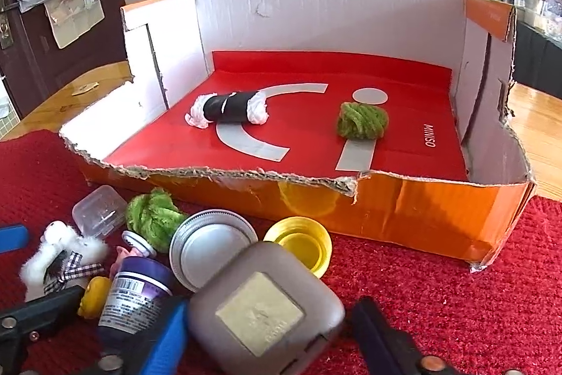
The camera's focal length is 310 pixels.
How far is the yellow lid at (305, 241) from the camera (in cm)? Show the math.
Real size ≈ 3.0 cm
Edges: (278, 222), (330, 258)
Size in the image = √((330 − 278)² + (258 − 222)²) = 63 px
Distance = focal length × real size ÷ size in the image = 310 × 3.0 ÷ 63 = 14.8 cm
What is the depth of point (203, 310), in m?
0.101
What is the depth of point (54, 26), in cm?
87.4
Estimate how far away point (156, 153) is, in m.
0.210
